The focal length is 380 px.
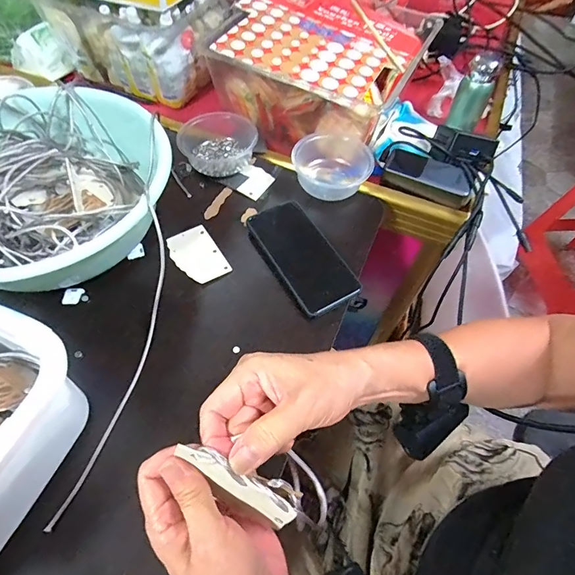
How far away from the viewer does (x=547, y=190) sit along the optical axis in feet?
5.383

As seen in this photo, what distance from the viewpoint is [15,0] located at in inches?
28.65

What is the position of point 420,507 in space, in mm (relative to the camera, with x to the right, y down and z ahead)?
(142, 236, 409)

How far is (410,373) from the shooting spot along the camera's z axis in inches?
11.94

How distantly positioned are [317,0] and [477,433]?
74.2cm

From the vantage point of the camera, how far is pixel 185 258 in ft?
1.575

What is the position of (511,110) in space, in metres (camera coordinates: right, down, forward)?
(0.642, -0.507, 1.092)

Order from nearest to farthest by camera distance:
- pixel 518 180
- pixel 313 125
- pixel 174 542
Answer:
pixel 174 542 < pixel 313 125 < pixel 518 180

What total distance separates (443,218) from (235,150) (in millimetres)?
329

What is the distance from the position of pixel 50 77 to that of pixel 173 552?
2.700 ft

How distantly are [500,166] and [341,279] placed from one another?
0.992m

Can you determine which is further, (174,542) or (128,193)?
(128,193)

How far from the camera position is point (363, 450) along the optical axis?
0.528 m

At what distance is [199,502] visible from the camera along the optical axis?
239mm

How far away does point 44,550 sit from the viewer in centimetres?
32.1

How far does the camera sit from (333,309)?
44.3cm

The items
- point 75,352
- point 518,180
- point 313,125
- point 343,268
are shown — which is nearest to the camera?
point 75,352

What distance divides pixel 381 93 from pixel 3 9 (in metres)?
0.737

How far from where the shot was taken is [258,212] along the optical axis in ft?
1.728

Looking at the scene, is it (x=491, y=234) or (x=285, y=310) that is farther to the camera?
(x=491, y=234)

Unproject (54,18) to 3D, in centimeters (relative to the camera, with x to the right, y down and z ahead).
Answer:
(-39.5, -45.7, 64.5)

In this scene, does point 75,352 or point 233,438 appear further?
point 75,352

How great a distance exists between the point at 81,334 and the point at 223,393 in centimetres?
25.2
